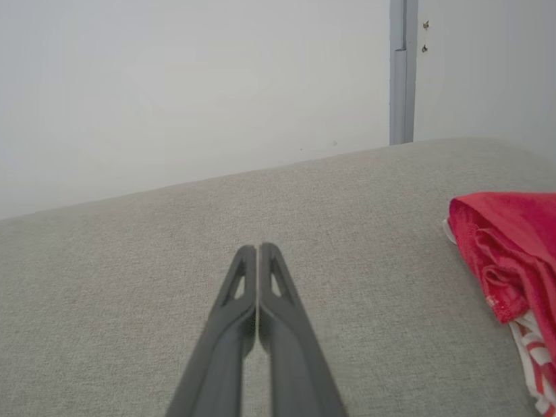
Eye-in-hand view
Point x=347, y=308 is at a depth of 23.7 cm.
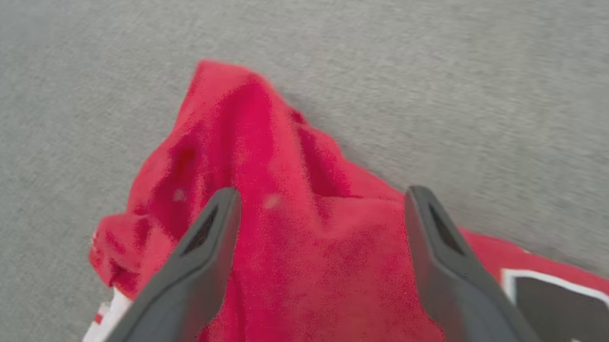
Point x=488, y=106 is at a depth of 18.2 cm.
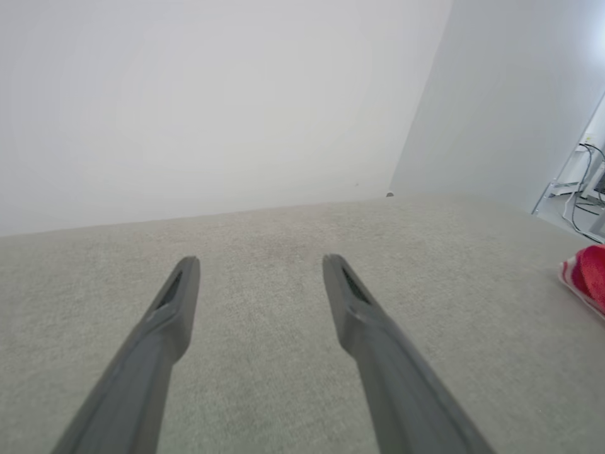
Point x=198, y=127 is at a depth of 45.4 cm.
